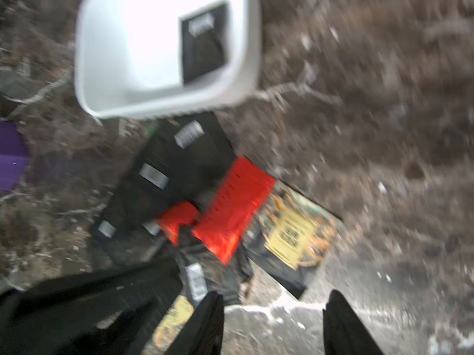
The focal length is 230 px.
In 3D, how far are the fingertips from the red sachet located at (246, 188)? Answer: Distance from the fingertips to the red sachet located at (246, 188): 175 mm.
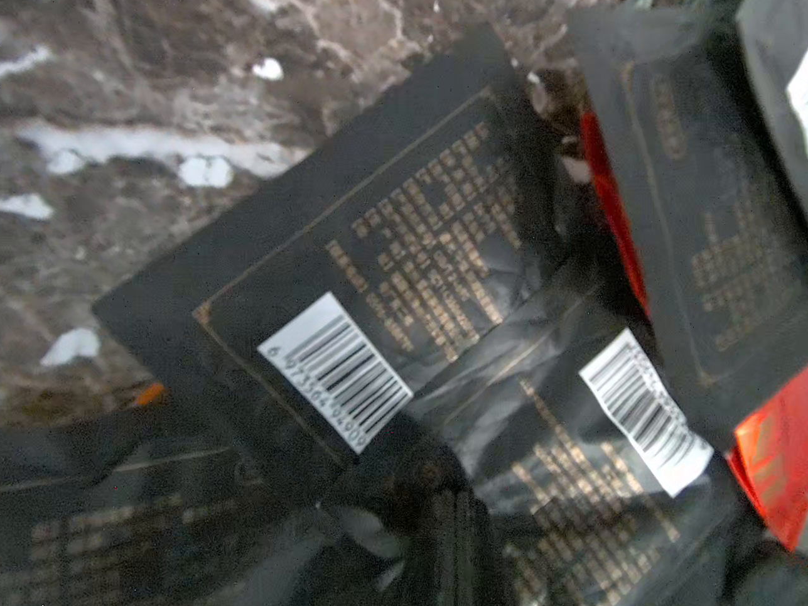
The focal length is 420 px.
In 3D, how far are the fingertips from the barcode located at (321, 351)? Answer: Distance from the fingertips to the barcode located at (321, 351): 50 mm.
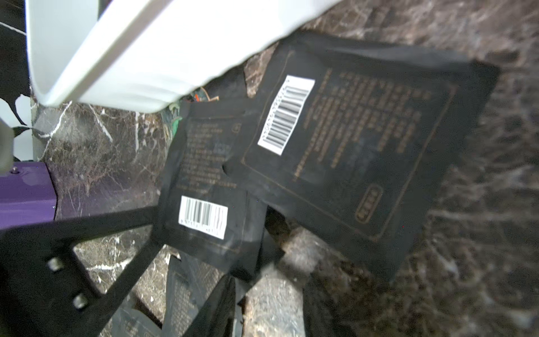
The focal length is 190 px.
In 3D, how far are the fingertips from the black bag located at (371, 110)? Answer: Distance from the fingertips to the black bag located at (371, 110): 88 mm.
